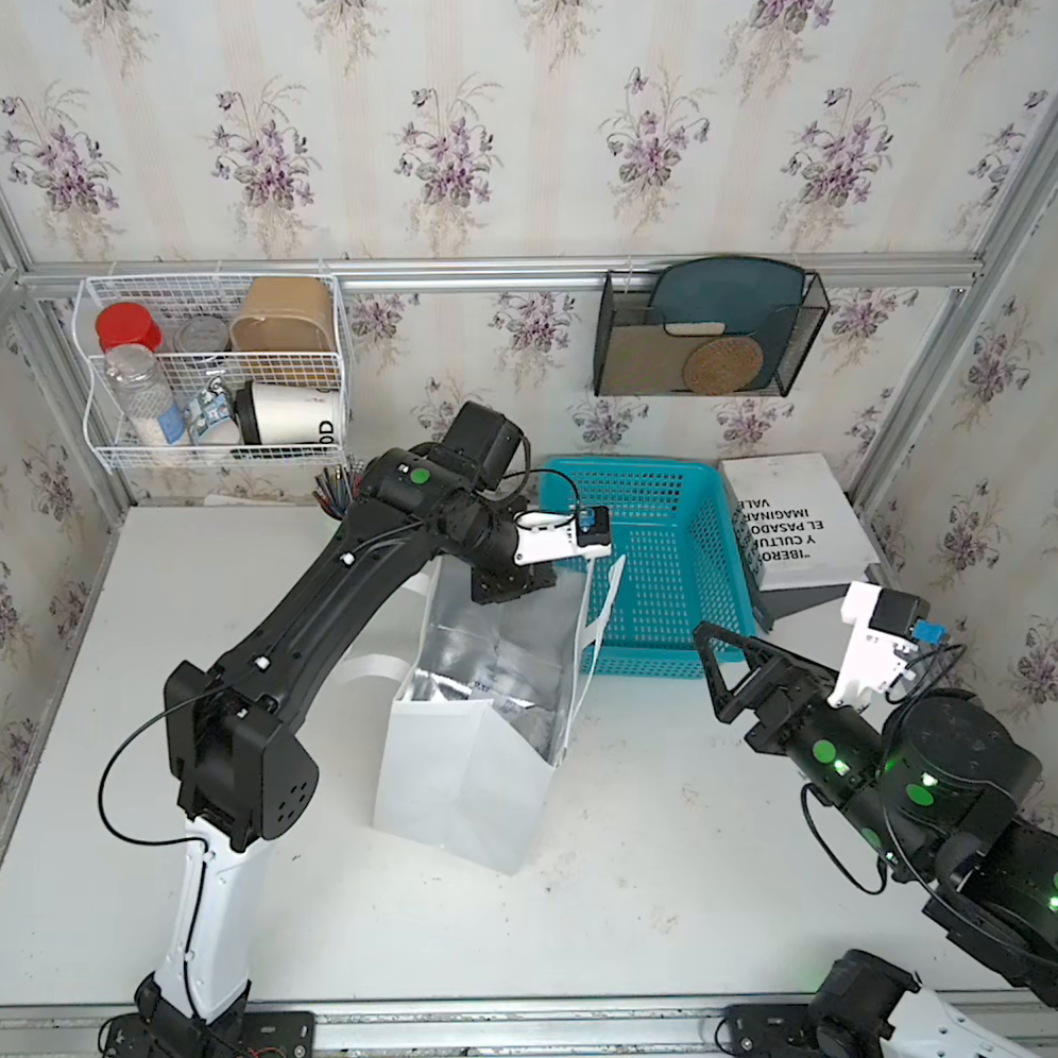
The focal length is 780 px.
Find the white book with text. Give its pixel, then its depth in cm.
(802, 527), 108.7 cm
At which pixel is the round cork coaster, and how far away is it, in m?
(713, 365), 0.993 m
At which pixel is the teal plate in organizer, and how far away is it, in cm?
(735, 297), 94.5 cm
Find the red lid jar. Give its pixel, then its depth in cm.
(120, 323), 94.0 cm
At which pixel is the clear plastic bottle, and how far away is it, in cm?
(141, 398), 93.3 cm
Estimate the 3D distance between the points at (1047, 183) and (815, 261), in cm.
24.4
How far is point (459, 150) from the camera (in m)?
0.892
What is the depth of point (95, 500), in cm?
120.3
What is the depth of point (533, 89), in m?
0.844
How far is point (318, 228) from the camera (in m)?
0.958
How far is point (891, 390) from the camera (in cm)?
113.0
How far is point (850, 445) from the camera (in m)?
1.208
